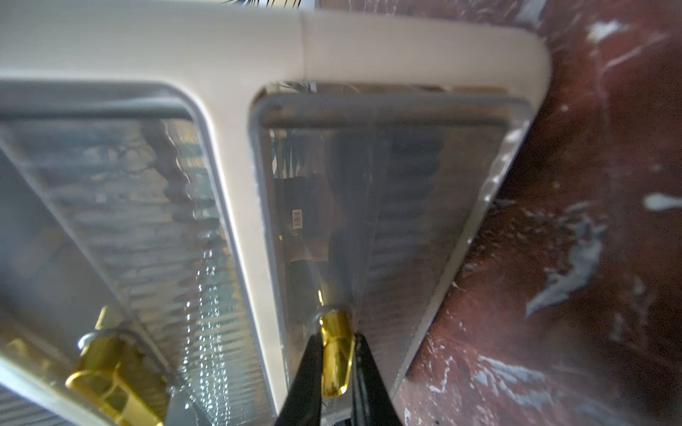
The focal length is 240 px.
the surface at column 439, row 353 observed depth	132 millimeters
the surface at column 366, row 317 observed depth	103 millimeters
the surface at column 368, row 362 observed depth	76 millimeters
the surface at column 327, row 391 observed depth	87 millimeters
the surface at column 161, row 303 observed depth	73 millimeters
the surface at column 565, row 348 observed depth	72 millimeters
